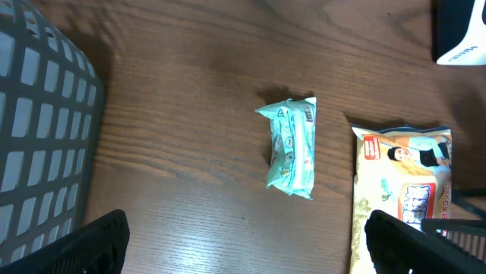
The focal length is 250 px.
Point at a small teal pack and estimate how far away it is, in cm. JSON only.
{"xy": [291, 114], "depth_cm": 28.1}
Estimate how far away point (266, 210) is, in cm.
31.5
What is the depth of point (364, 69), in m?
0.33
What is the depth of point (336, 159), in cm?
32.5
